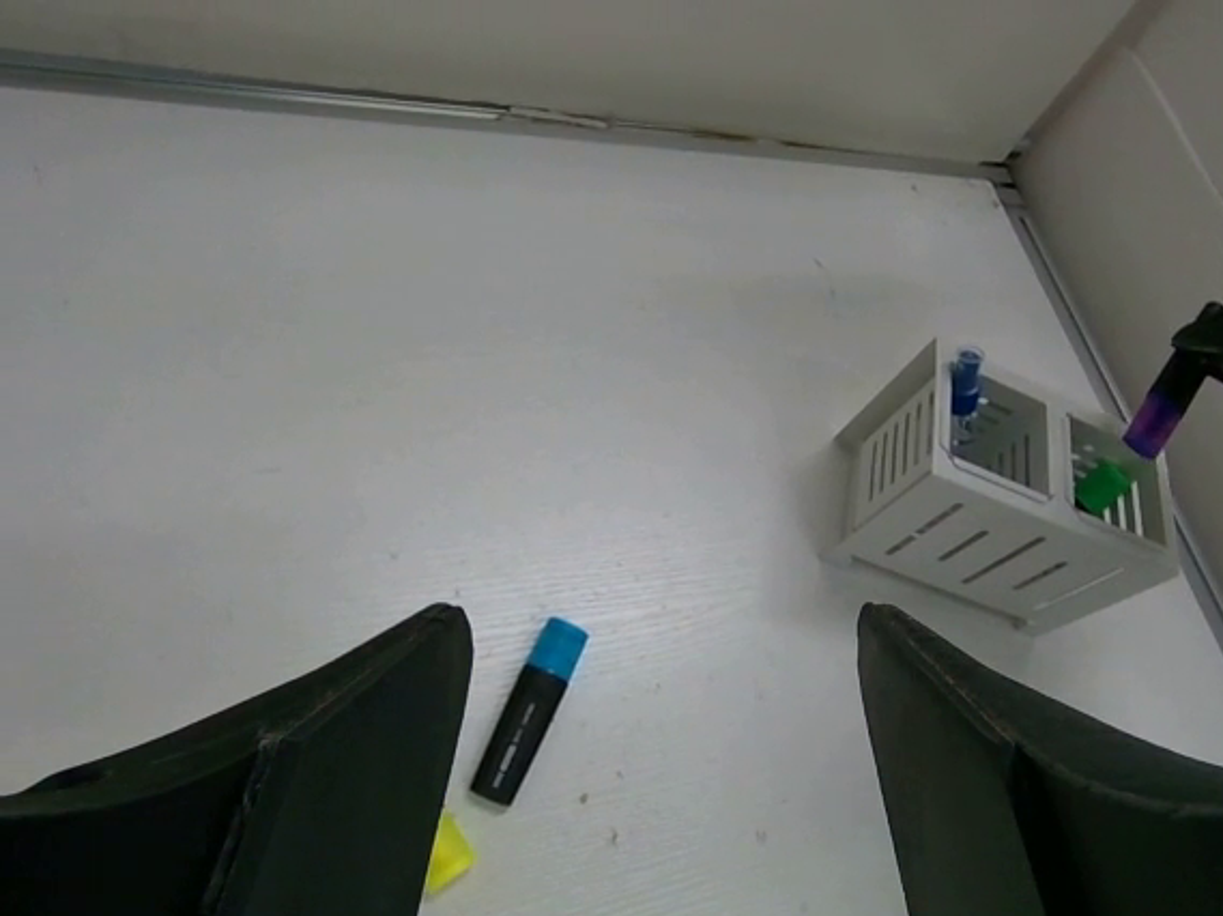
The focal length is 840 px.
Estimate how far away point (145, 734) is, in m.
0.395
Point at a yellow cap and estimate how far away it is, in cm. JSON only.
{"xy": [452, 859], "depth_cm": 41.1}
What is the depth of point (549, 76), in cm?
64.6
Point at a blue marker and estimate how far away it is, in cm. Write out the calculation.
Position in the image: (527, 714)
Opposite edges: (487, 799), (570, 624)
Apparent size = sqrt((570 - 487)^2 + (799 - 624)^2) = 194 px
True size: about 10.3 cm
Distance from the camera = focal length * true size / apparent size = 840 * 10.3 / 194 = 44.6 cm
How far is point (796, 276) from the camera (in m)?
0.690
